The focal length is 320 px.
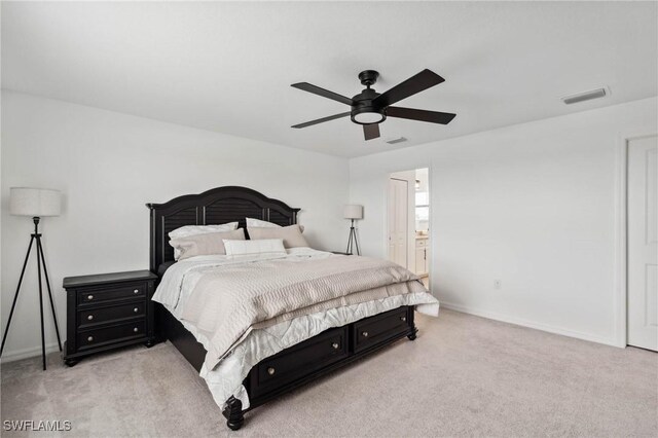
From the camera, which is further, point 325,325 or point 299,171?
point 299,171

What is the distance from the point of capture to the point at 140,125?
11.6 ft

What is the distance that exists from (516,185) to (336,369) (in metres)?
3.01

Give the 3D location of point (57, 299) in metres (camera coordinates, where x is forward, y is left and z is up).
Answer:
(3.04, 2.61, -0.77)

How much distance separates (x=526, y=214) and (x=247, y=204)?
352 centimetres

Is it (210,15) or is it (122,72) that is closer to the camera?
(210,15)

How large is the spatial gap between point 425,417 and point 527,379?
1049 mm

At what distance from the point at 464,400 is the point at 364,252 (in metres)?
3.58

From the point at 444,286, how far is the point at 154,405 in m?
3.72

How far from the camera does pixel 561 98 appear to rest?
2.97 meters

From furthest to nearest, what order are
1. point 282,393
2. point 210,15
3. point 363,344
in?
point 363,344 → point 282,393 → point 210,15

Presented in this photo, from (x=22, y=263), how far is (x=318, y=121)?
9.68ft

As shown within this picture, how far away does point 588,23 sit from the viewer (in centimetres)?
187

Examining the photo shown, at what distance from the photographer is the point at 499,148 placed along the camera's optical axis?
13.1 ft

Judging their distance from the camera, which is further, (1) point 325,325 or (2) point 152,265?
(2) point 152,265

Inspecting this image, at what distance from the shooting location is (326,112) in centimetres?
333

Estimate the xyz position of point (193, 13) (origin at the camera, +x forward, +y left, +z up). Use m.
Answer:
(1.78, 0.76, 1.15)

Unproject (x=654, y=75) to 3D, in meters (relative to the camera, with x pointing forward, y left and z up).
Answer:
(2.52, -2.58, 1.14)

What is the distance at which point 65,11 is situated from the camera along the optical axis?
1.76m

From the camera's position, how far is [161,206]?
3.62m

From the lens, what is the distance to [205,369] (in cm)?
201

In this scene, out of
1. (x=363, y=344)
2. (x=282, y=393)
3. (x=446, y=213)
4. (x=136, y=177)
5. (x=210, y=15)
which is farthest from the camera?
(x=446, y=213)

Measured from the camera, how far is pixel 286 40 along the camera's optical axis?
2.03 meters
